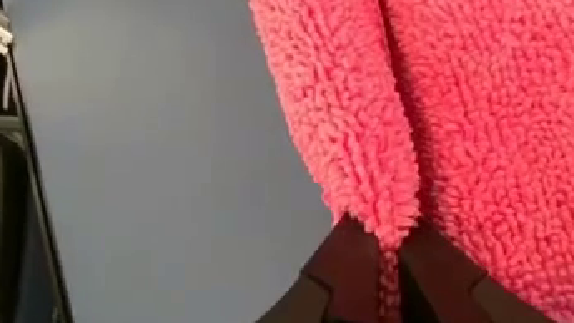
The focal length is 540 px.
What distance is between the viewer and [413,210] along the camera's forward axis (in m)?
0.097

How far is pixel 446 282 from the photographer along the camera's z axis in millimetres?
71

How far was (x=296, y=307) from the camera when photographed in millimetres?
66

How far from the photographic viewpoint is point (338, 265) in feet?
0.251

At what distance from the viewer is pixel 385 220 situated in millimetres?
93

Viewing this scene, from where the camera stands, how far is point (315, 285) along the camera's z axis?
0.071m

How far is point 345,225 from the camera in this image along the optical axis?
0.303 ft

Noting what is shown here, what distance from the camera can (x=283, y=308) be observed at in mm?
66
